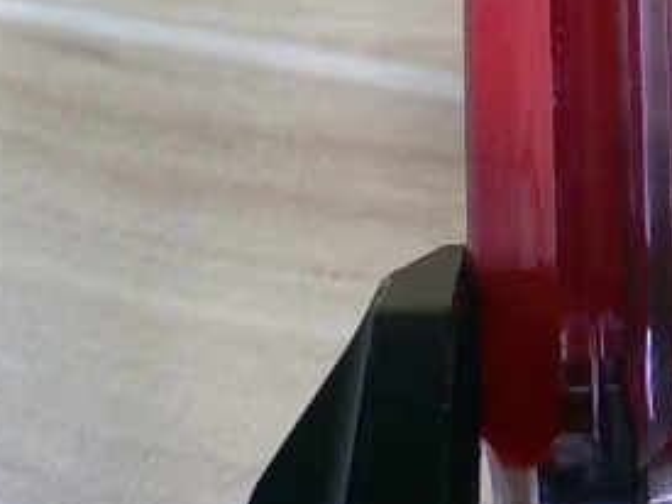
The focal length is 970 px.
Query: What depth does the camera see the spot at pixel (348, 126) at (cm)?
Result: It's about 11.6cm away.
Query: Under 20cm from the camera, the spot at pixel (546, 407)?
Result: Yep.
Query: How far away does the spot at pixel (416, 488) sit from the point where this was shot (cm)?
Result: I'd say 6.6cm.
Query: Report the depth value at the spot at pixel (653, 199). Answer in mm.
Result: That's 87mm.
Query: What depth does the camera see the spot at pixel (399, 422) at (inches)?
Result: 2.8in from the camera.
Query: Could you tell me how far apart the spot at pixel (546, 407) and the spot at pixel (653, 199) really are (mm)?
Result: 22mm or so.
